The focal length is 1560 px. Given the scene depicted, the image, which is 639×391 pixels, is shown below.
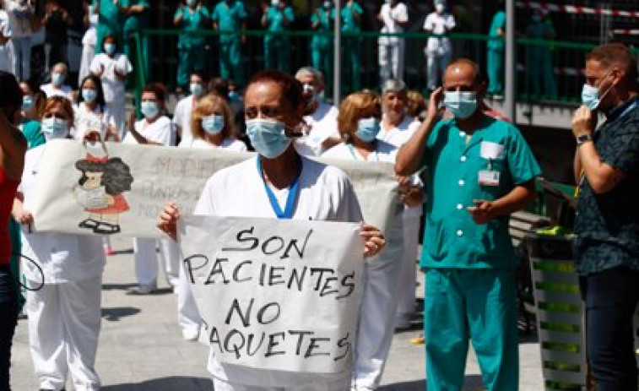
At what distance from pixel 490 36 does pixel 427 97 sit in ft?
6.44

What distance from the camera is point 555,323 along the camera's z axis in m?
8.19

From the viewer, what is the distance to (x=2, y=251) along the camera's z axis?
6691 millimetres

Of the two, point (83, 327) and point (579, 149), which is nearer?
point (579, 149)

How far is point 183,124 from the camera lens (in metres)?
17.3

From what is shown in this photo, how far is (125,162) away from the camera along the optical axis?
33.6 feet

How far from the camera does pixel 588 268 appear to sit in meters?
7.12

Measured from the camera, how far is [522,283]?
38.9 ft

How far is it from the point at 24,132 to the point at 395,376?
2.94m

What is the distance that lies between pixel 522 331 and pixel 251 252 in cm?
598

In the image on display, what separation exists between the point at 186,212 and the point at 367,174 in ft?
4.75

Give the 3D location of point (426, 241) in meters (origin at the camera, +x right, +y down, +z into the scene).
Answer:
(0.55, 0.24, 8.06)

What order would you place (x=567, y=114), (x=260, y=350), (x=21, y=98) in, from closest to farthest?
(x=260, y=350) < (x=21, y=98) < (x=567, y=114)

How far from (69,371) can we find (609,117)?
4.22m

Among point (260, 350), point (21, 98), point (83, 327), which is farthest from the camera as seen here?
point (83, 327)

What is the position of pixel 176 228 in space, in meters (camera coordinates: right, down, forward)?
(-0.55, 0.13, 5.98)

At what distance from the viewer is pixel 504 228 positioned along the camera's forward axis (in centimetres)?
795

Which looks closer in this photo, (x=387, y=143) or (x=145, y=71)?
(x=387, y=143)

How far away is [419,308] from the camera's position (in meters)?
12.8

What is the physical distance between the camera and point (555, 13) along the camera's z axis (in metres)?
24.9

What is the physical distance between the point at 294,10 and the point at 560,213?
17.1 m

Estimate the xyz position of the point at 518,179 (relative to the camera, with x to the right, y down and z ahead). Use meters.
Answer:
(1.00, -0.08, 7.86)

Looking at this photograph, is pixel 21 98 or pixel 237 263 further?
pixel 21 98
